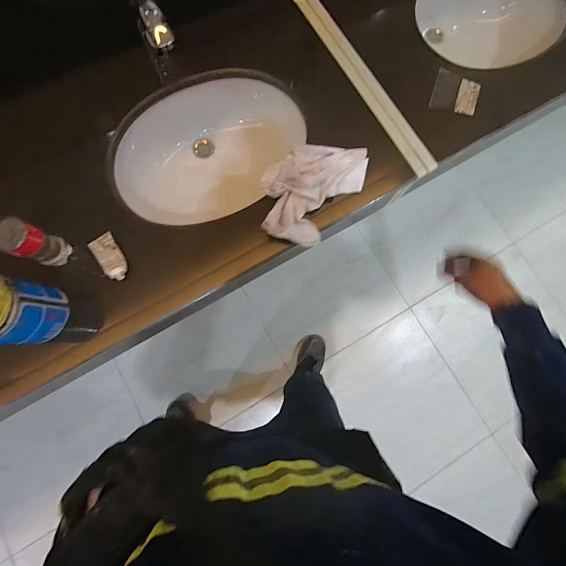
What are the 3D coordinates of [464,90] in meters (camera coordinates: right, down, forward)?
(0.417, -0.442, 0.706)

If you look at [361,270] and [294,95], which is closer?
[294,95]

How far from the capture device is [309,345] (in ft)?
4.449

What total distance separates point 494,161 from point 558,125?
0.384m

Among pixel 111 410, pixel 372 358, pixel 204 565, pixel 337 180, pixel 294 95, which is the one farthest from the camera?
pixel 372 358

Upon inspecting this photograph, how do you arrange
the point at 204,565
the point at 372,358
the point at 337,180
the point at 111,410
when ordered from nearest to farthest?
the point at 204,565
the point at 337,180
the point at 111,410
the point at 372,358

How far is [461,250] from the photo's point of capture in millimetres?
556

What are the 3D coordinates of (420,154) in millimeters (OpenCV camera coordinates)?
(302, -283, 684)

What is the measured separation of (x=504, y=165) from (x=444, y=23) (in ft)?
3.252

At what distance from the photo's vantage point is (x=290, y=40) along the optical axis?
0.977 meters

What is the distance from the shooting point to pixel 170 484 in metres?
0.296

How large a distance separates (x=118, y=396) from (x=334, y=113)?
1.343 metres

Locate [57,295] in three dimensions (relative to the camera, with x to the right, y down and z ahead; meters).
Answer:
(-0.410, 0.021, 0.601)

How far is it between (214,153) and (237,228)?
8.62 inches

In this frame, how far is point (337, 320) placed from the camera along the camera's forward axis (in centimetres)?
148.1

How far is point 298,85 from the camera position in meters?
1.059

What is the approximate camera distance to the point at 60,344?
2.587 feet

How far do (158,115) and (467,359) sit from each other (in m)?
1.454

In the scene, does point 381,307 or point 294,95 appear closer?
point 294,95

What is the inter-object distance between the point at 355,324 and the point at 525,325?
1052mm

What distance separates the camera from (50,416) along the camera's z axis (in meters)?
1.213

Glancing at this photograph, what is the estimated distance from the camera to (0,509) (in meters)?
1.246

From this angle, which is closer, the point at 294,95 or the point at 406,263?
the point at 294,95
